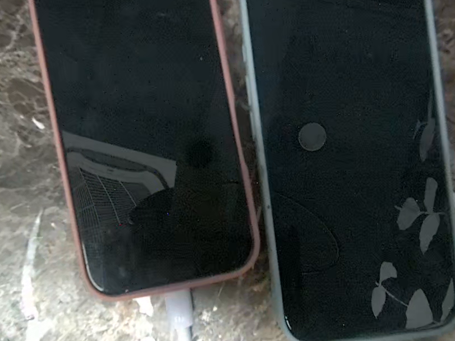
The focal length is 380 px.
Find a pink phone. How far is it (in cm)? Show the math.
Pixel: (138, 90)
Edge pixels: (49, 110), (230, 75)
Size in the image = sqrt((230 - 49)^2 + (110 - 75)^2) = 184 px
Actual size ≈ 7.4 cm
Depth = focal length * actual size / size in the image = 380 * 7.4 / 184 = 15.3 cm
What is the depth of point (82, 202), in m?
0.153
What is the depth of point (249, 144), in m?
0.160
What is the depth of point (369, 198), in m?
0.150
